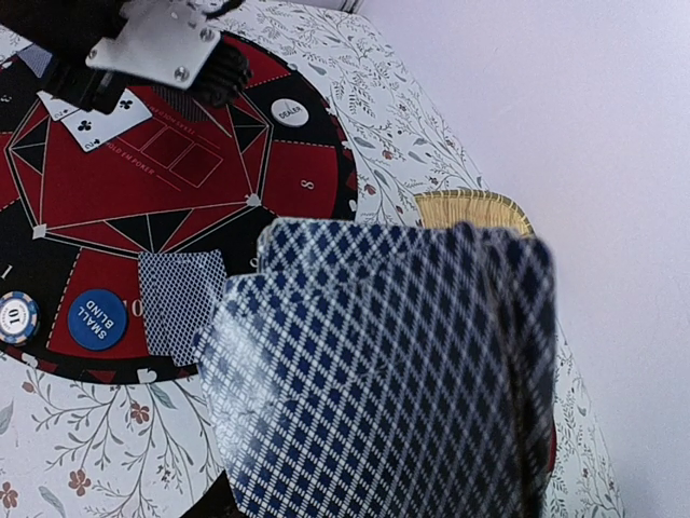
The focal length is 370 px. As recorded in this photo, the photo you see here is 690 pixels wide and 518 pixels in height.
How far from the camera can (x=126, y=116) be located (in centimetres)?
31.4

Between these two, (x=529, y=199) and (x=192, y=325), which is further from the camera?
(x=529, y=199)

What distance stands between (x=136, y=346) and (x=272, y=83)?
0.352 m

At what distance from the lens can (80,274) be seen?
23.8 centimetres

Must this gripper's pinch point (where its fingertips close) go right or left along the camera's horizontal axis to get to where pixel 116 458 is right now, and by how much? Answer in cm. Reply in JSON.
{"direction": "left", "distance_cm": 16.4}

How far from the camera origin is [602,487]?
37.4cm

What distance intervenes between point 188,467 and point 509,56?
24.22 inches

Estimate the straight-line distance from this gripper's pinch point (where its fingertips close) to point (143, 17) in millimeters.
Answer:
215

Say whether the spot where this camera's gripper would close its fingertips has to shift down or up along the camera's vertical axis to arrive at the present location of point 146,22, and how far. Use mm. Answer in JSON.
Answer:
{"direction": "up", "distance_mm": 175}

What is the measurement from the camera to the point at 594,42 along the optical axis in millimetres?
342

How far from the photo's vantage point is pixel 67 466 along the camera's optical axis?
176mm

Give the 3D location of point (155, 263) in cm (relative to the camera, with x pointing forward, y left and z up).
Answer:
(27.0, 15.5, -0.6)

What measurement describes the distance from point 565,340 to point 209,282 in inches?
18.85

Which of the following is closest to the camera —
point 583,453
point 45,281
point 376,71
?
point 45,281

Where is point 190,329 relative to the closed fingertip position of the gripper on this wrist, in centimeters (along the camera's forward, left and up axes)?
(16.8, 12.2, -0.4)

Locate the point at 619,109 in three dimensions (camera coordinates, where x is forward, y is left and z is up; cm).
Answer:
(34.4, -33.9, 18.3)

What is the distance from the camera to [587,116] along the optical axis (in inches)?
15.09

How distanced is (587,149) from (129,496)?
595mm

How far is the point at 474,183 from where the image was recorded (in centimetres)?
52.3

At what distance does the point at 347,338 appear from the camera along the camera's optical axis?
6.0cm

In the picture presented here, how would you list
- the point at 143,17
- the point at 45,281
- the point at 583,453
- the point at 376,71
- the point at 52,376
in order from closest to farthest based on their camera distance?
the point at 143,17, the point at 52,376, the point at 45,281, the point at 583,453, the point at 376,71

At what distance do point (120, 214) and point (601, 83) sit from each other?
557 millimetres

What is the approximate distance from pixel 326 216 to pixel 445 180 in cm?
21.2

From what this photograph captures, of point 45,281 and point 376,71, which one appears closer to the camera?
point 45,281

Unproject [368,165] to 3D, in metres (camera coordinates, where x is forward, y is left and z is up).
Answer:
(0.436, -0.026, 0.110)

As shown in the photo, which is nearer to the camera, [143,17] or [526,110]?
[143,17]

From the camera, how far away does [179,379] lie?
0.800ft
